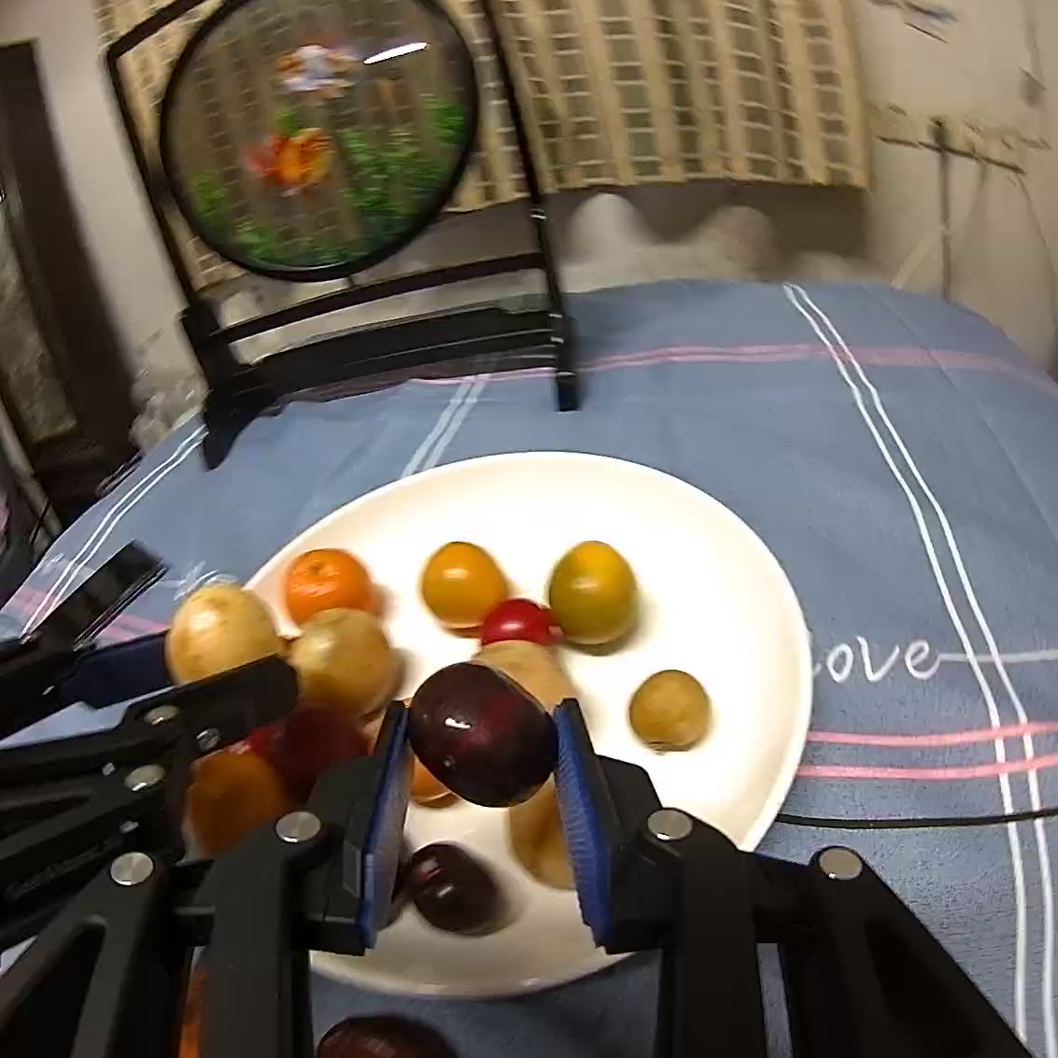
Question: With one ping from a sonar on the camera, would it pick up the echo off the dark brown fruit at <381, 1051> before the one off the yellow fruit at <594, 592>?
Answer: yes

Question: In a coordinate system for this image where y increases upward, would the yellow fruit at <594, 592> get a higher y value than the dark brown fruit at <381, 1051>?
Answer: yes

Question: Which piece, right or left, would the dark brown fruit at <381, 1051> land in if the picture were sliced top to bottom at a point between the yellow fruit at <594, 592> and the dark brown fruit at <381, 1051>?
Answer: left

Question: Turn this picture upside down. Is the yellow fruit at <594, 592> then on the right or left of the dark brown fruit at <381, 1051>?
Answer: left

